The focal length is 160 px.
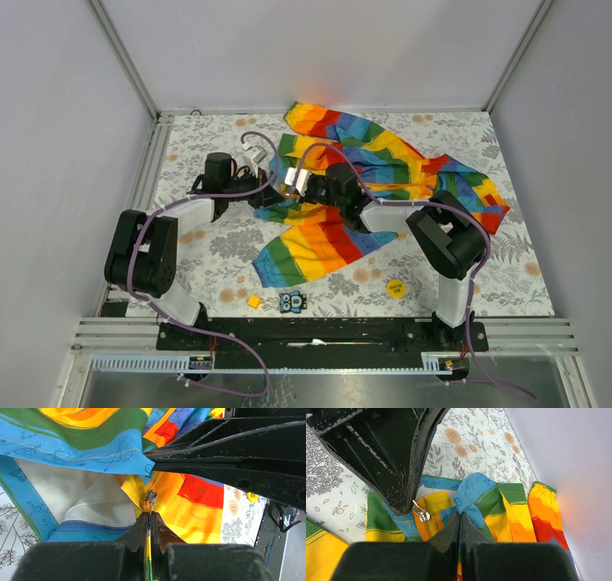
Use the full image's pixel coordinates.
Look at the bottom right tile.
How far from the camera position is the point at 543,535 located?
35.8 cm

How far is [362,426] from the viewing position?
9.7cm

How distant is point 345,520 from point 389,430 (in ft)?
0.49

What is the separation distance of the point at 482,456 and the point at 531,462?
215 mm

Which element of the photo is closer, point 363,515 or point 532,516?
point 363,515

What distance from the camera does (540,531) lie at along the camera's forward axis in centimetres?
36.1

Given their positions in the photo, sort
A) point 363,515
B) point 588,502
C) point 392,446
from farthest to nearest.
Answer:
point 588,502 → point 363,515 → point 392,446

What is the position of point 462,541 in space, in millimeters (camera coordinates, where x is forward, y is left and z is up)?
(81, -1, -24)

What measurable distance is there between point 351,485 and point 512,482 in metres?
0.33

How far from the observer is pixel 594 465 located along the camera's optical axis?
369 millimetres

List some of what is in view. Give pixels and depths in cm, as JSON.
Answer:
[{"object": "jacket", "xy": [508, 509], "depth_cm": 30.8}]

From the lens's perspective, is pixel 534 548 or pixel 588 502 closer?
pixel 534 548

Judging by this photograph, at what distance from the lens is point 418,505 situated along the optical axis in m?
0.14

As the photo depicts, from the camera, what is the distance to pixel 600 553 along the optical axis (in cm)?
38.6

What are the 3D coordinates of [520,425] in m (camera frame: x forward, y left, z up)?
(0.503, -0.196, 0.230)

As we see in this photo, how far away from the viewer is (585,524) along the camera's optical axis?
1.325 ft

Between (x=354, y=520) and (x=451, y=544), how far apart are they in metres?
0.18

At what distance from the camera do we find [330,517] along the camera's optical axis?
7.30 inches
